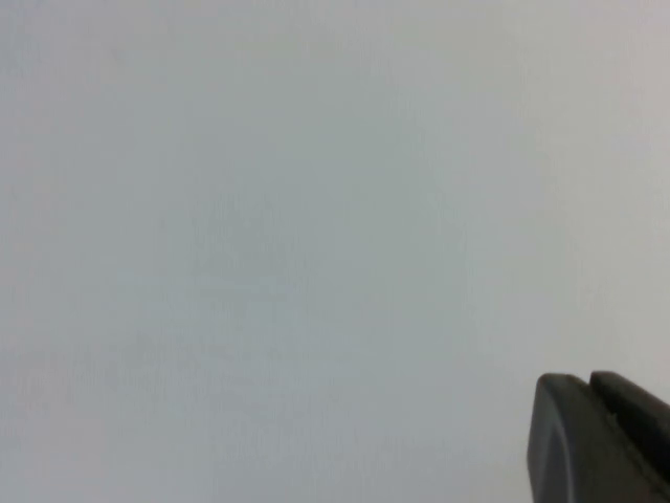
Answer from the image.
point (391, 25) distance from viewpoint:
36.7 cm
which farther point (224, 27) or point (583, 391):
point (224, 27)
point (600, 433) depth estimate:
8.7 cm
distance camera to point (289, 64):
36.5 cm
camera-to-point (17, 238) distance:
36.3 cm
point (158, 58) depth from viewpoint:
36.3 cm
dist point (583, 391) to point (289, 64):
30.2 cm
